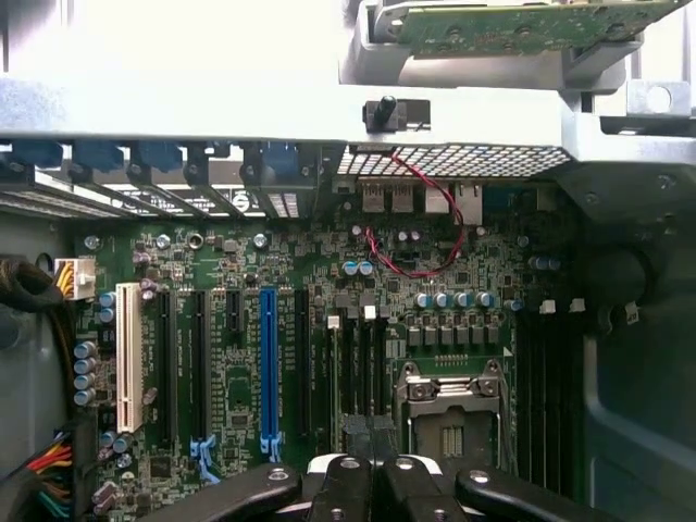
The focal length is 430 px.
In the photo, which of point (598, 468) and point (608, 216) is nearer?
point (608, 216)

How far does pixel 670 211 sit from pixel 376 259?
155 millimetres

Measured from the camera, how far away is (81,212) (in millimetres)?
232

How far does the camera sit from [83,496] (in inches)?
9.49

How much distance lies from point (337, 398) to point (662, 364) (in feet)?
0.608

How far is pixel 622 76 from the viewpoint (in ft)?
1.004

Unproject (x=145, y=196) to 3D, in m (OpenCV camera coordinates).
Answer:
(-0.097, -0.033, 0.204)

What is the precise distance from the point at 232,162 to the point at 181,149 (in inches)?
0.74

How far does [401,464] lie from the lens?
9.8cm

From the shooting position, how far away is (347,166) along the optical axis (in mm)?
222

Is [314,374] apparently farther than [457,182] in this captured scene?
Yes

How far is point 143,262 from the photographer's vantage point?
259mm

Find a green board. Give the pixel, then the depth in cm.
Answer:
(522,22), 23.8 cm

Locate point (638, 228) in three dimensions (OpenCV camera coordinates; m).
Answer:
(0.164, -0.021, 0.238)

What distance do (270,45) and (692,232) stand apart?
26.4cm

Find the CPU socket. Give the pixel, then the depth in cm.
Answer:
(450,419), 27.9 cm

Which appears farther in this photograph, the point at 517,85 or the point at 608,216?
the point at 517,85

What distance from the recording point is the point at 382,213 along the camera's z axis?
0.276 meters

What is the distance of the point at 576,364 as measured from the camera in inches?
11.47
